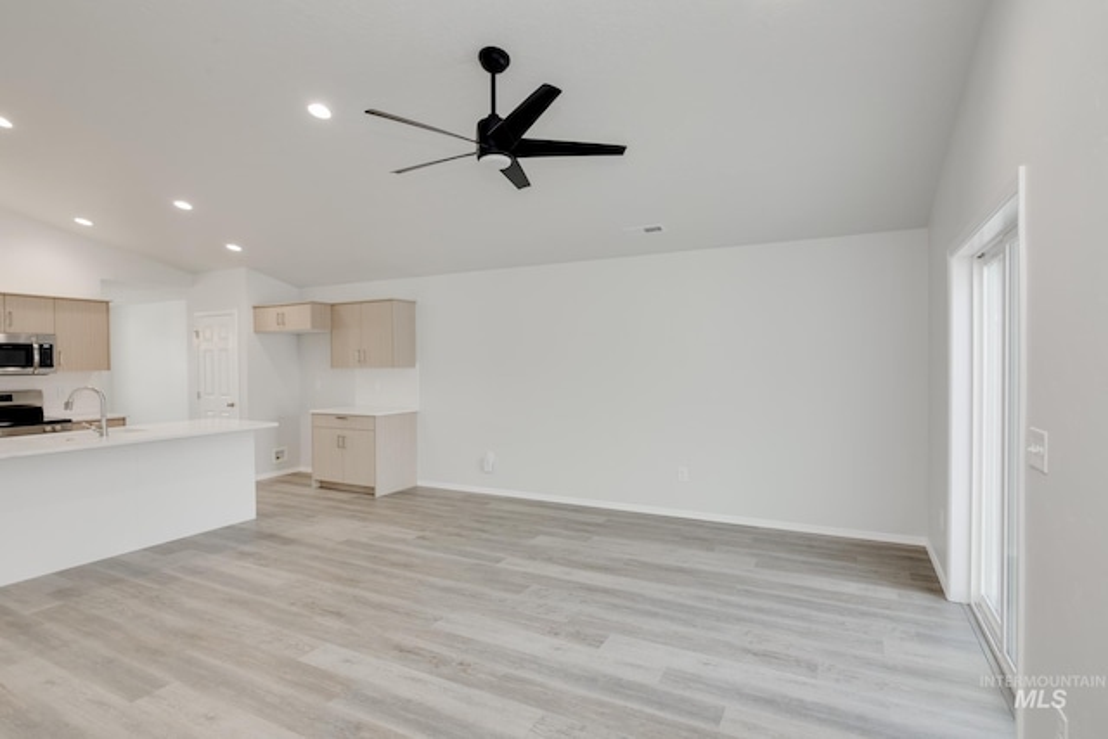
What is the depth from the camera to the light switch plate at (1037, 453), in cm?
179.4
